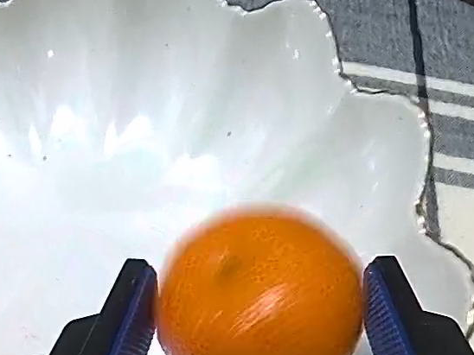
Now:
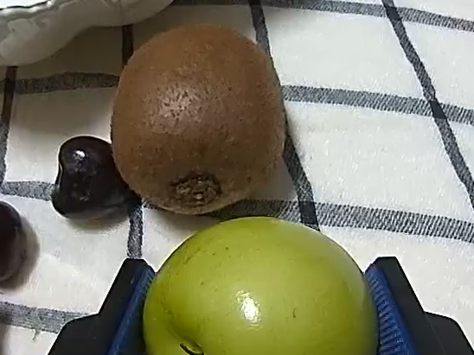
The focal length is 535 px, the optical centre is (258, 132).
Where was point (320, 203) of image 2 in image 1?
out of view
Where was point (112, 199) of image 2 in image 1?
out of view
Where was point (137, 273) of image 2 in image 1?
on the gripper
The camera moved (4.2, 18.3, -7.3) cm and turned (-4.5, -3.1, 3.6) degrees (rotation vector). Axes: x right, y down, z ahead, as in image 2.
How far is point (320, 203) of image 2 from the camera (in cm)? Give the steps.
In image 1: out of view, so can't triangulate
Estimated depth ≈ 18.0 cm
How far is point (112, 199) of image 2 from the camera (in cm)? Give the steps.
In image 1: out of view, so can't triangulate
Estimated depth ≈ 17.6 cm
